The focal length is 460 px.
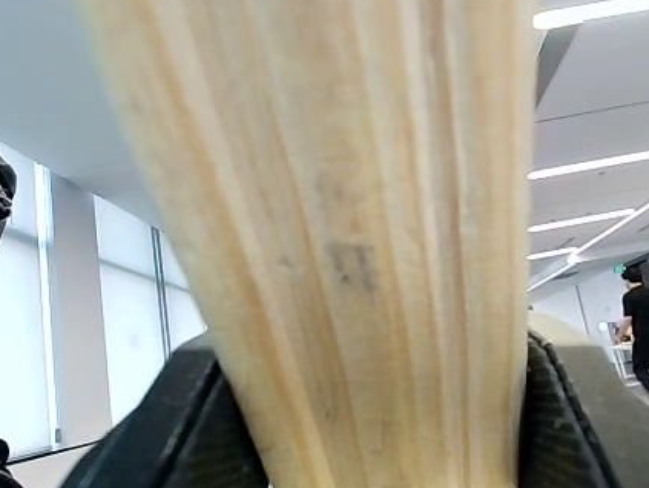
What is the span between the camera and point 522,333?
6.4cm

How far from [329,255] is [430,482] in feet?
0.14

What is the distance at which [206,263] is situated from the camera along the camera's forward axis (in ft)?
0.21

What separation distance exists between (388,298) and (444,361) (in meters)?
0.01

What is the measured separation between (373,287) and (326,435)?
25 mm

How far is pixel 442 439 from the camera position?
0.07 meters

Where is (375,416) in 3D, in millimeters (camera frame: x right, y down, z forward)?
(8, 26, 67)

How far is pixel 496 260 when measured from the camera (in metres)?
0.06

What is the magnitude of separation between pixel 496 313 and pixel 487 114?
26 millimetres

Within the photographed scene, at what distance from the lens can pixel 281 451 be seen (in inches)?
2.81

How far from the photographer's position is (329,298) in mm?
62

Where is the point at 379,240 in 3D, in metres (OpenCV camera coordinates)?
(0.007, 0.000, 0.060)

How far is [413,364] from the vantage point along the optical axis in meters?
0.06

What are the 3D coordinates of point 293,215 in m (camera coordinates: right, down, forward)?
(-0.004, -0.003, 0.060)

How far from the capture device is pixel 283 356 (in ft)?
0.21

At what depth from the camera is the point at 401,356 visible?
0.210 feet
